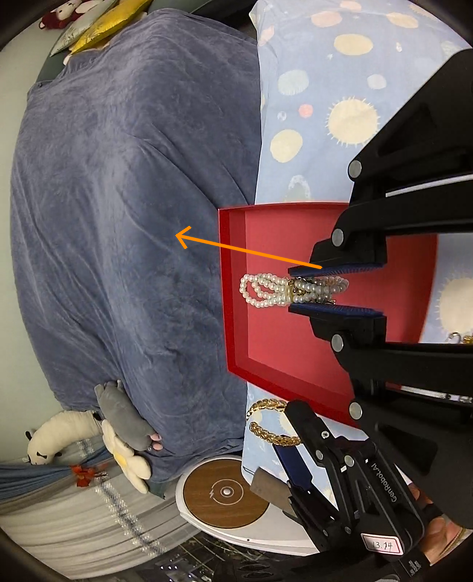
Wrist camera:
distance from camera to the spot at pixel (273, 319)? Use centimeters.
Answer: 31.1 centimetres, roughly.
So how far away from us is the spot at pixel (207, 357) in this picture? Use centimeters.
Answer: Close to 85.3 centimetres.
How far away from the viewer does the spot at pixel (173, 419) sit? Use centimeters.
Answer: Depth: 82.9 centimetres.
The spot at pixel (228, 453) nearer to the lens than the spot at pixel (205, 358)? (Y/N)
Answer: N.
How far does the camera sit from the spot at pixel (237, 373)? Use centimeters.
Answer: Its depth is about 32.6 centimetres.
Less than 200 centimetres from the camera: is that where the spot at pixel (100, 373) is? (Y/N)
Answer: Y.
